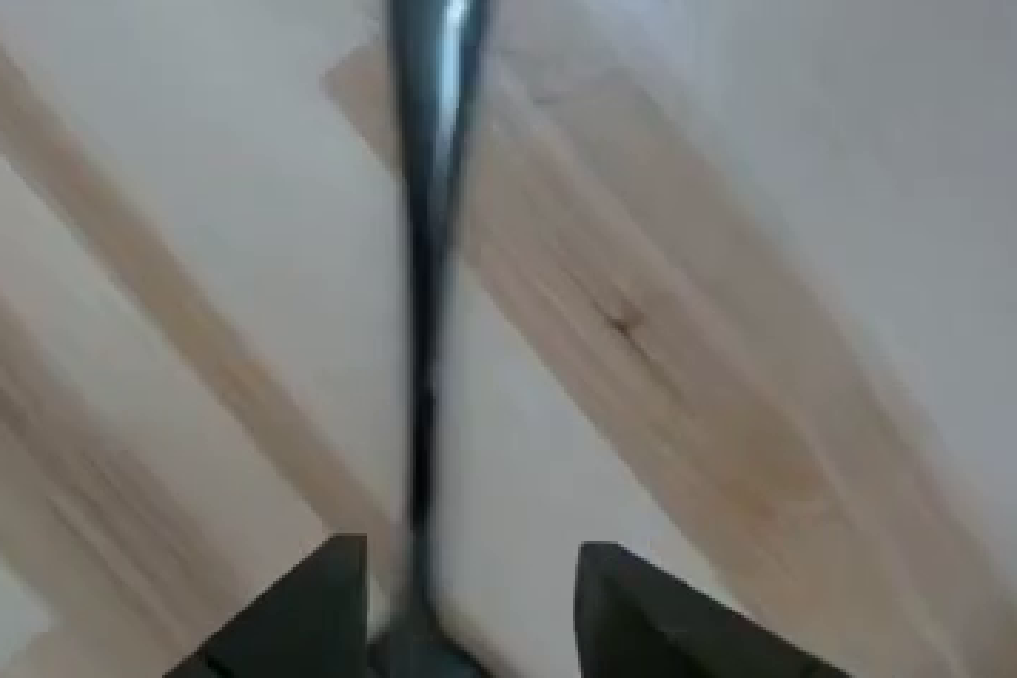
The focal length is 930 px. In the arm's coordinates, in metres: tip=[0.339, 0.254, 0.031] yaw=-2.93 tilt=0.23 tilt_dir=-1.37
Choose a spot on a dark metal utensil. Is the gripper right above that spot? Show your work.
Dark metal utensil: pixel (420, 243)
Where the gripper would land: (457, 503)
Offset right in the picture ≈ -0.006 m
Offset up in the picture ≈ 0.041 m
Picture right, in the arm's axes = (cos(yaw), sin(yaw)) = (cos(-2.93), sin(-2.93)) = (-0.978, -0.210)
Picture up, in the arm's axes = (-sin(yaw), cos(yaw)) = (0.210, -0.978)
Move = offset right × picture right + offset up × picture up = -0.006 × (-0.978, -0.210) + 0.041 × (0.210, -0.978) = (0.014, -0.039) m
Goal = tip + move = (0.339, 0.254) + (0.014, -0.039) = (0.353, 0.215) m
Distance to move = √(0.014² + (-0.039)²) = 0.041 m
Lined up (within 0.02 m)? 0.041 ≥ 0.02, so no
